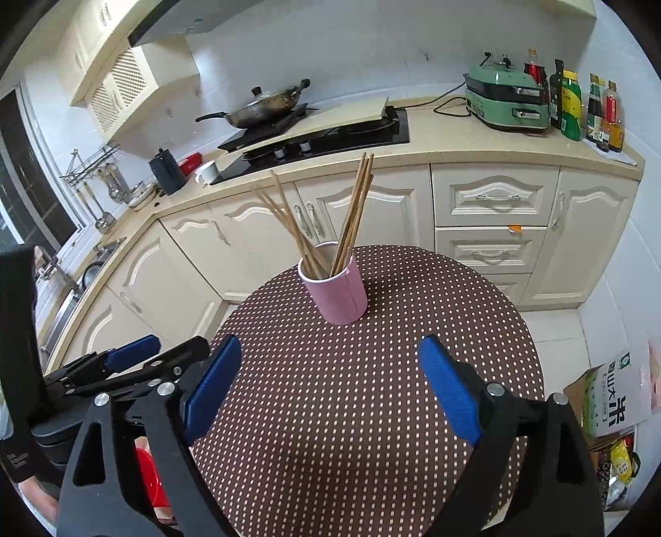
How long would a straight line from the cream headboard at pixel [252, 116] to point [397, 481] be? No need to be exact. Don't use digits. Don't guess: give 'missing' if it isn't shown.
missing
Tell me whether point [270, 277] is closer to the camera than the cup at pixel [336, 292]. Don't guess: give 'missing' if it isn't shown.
nope
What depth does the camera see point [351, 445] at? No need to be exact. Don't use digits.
twenty-six centimetres
